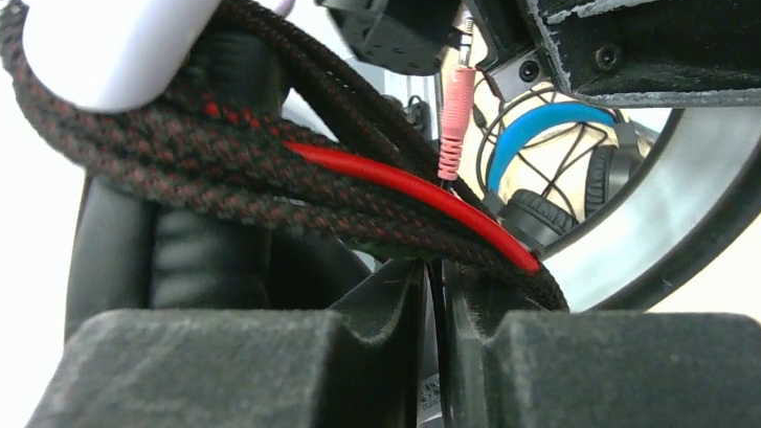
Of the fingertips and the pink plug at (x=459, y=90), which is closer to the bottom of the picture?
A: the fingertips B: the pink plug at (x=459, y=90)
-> A
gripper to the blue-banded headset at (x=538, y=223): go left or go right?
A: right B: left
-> A
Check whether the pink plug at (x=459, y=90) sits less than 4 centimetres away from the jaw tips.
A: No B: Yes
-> A
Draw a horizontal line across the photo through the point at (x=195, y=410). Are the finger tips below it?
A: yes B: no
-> B
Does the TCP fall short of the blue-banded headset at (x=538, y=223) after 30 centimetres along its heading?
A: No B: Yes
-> A
